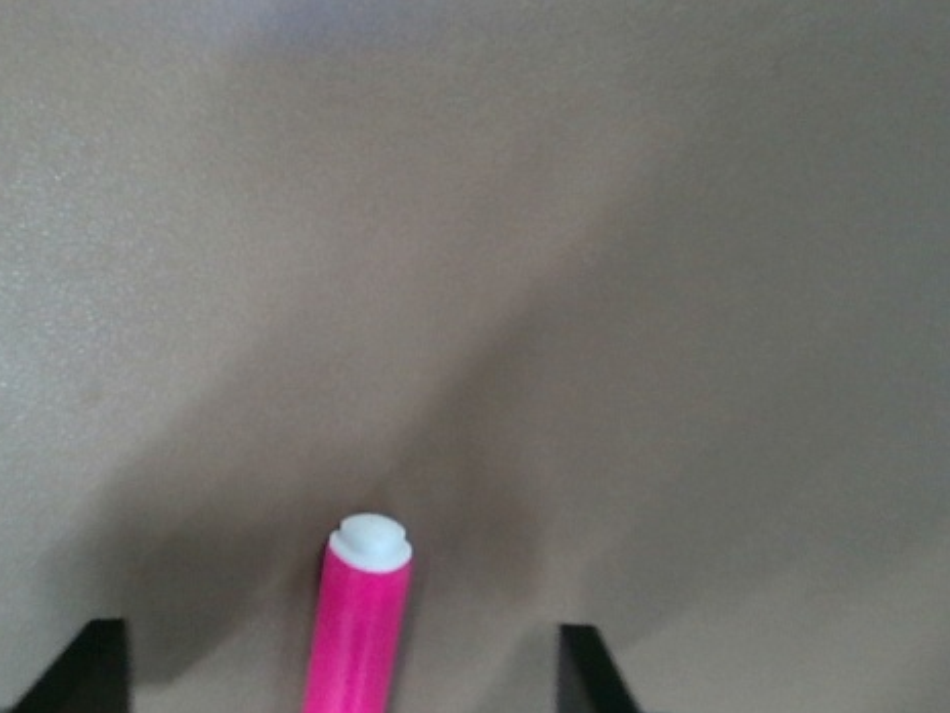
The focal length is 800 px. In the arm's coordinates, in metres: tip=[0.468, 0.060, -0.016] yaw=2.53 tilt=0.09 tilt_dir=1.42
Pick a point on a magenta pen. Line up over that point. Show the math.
Magenta pen: at (355, 707)
Going straight down, the gripper lands at: (349, 650)
Error right in the picture ≈ 0.002 m
Error up in the picture ≈ -0.002 m
Picture right, in the arm's axes = (cos(yaw), sin(yaw)) = (cos(2.53), sin(2.53)) = (-0.819, 0.574)
Picture up, in the arm's axes = (-sin(yaw), cos(yaw)) = (-0.574, -0.819)
Move = error right × picture right + error up × picture up = 0.002 × (-0.819, 0.574) + (-0.002) × (-0.574, -0.819) = (0.000, 0.003) m
Target = tip + move = (0.468, 0.060) + (0.000, 0.003) = (0.468, 0.063) m
Length of the move = √(0.000² + 0.003²) = 0.003 m
Lined up already (within 0.02 m)? 0.003 < 0.02, so yes
